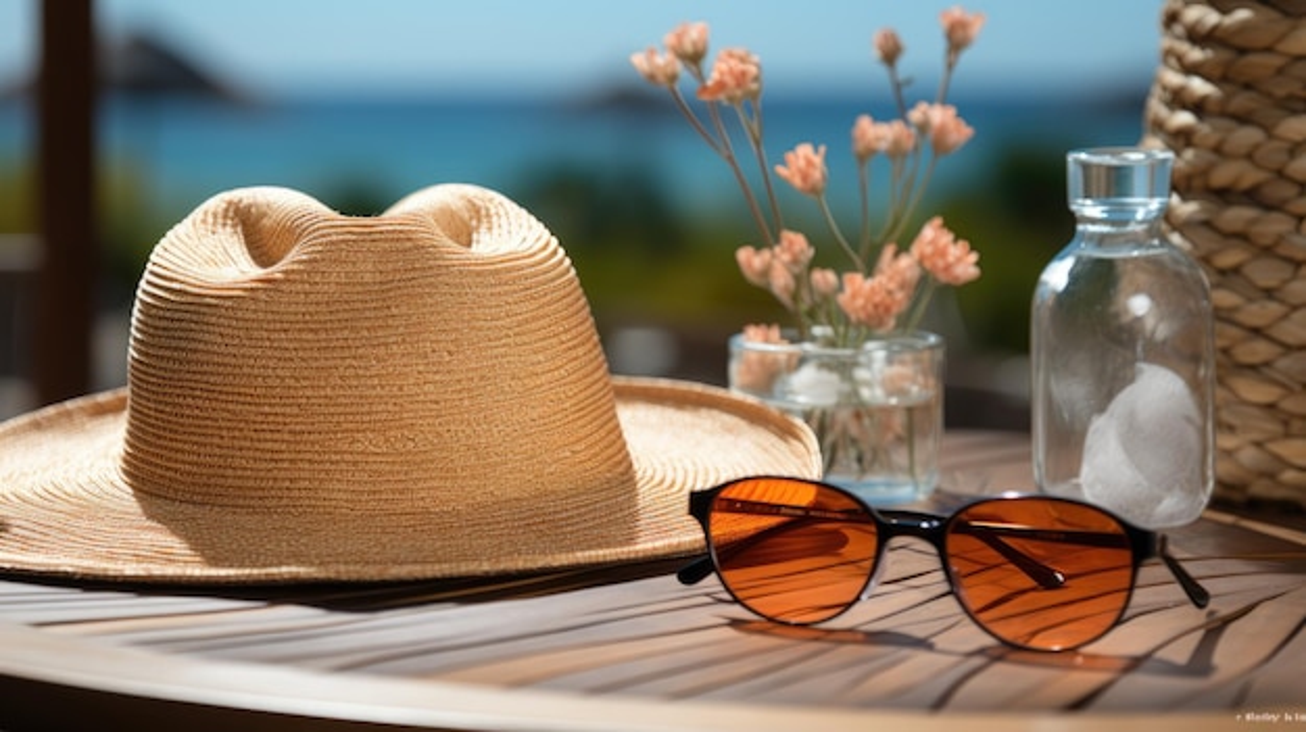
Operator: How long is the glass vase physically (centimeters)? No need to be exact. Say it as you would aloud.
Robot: Nine centimetres
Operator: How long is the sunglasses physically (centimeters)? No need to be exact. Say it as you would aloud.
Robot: Fifteen centimetres
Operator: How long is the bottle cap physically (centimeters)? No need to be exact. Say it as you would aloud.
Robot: Three centimetres
